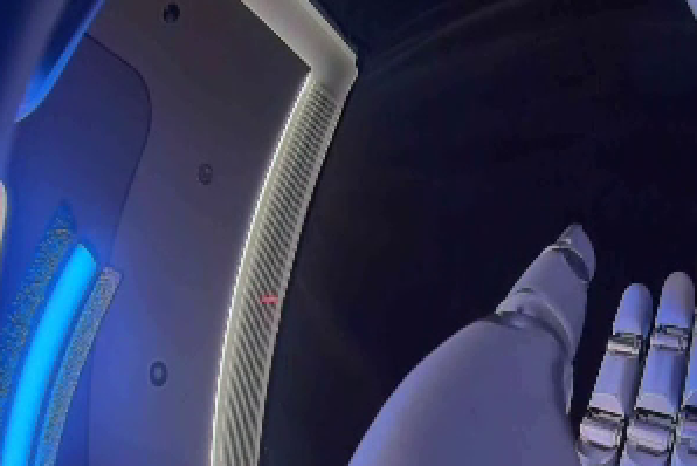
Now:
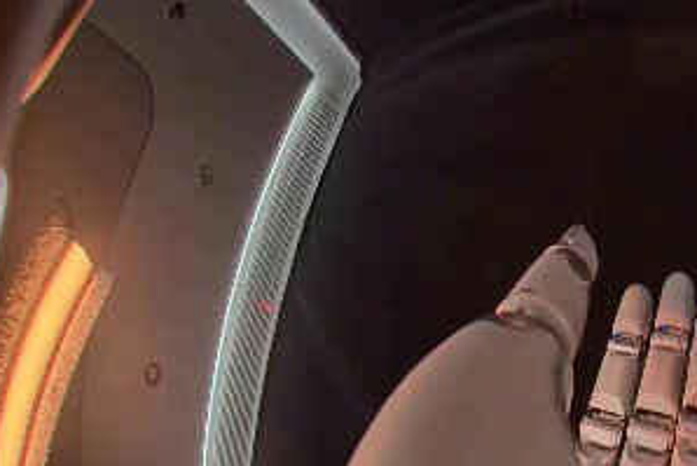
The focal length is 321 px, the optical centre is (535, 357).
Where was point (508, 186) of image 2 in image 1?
[508, 174]
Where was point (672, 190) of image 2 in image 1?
[670, 176]
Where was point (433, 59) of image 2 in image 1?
[430, 49]
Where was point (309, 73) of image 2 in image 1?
[306, 67]
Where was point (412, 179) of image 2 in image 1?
[412, 170]
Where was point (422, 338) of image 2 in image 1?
[425, 327]
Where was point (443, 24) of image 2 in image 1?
[439, 13]
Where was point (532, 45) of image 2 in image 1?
[529, 33]
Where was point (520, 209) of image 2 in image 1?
[520, 197]
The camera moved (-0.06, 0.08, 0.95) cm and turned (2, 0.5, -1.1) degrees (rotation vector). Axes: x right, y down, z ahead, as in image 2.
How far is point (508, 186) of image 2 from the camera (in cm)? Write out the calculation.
Same point in image 1: (508, 174)
Lens distortion: too large to triangulate
Estimated depth: about 67.5 cm
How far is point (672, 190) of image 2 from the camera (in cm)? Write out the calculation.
Same point in image 1: (670, 176)
Lens distortion: too large to triangulate
Estimated depth: about 51.7 cm
